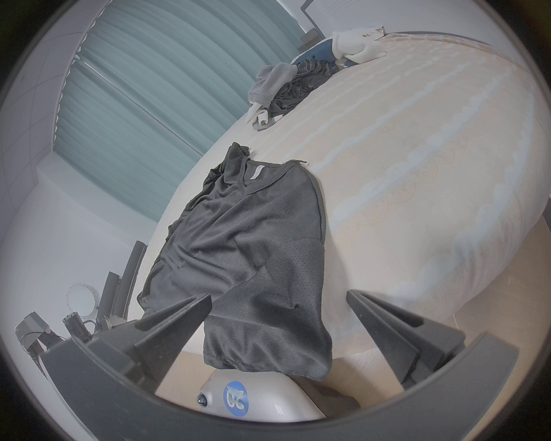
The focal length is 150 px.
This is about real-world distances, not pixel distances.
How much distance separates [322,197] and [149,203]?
2752 mm

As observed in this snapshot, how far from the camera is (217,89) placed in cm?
110.7

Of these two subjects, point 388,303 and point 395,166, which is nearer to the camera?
point 388,303

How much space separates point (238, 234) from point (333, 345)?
0.458ft

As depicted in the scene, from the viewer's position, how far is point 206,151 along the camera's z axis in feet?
5.181

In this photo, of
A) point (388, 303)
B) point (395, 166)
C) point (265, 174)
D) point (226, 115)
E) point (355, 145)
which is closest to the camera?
point (388, 303)

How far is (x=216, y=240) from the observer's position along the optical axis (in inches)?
7.28

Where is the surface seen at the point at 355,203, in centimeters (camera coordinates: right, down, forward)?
(6.8, -1.5, 11.6)

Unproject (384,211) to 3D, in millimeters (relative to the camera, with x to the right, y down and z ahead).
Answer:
(82, -6, 96)

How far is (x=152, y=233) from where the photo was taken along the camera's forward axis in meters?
2.119

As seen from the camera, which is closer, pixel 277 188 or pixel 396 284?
pixel 396 284

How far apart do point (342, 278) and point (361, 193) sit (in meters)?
0.072

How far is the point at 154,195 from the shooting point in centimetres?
187.6

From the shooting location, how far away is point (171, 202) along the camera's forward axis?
1.107 m

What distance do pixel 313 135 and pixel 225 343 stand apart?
0.945ft

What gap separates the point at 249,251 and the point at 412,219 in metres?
0.144

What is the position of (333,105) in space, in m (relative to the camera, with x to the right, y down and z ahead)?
(0.110, -0.219, 0.228)

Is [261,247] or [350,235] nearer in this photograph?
[350,235]

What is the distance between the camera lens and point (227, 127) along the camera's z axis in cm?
142.7

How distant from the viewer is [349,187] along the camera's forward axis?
127 millimetres

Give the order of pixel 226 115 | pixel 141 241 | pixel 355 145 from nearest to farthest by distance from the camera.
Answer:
pixel 355 145 < pixel 226 115 < pixel 141 241

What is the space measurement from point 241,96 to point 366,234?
5.633ft

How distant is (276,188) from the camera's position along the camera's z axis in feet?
0.588
